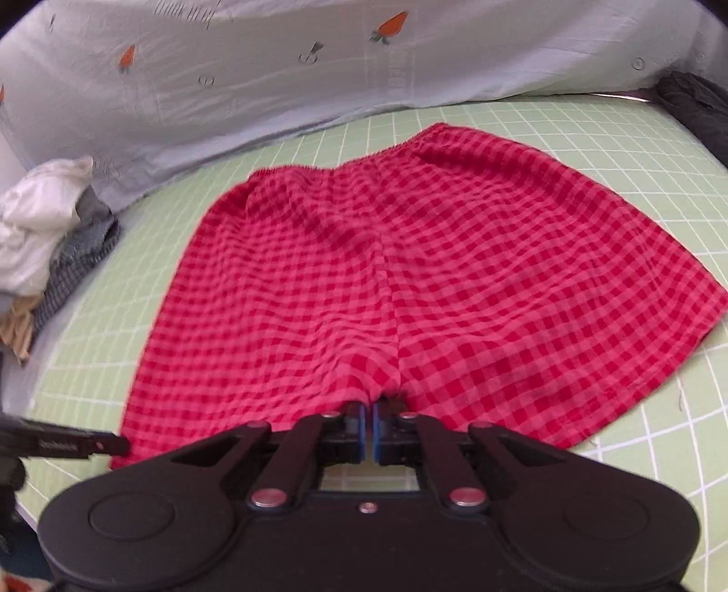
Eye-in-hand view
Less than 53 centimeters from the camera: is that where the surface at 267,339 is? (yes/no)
Yes.
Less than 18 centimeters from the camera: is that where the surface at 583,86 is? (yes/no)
No.
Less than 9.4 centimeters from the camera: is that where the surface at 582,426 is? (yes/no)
No.
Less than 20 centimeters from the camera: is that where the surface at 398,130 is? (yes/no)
No.
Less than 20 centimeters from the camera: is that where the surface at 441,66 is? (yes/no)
No.
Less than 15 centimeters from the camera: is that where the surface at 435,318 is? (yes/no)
No.
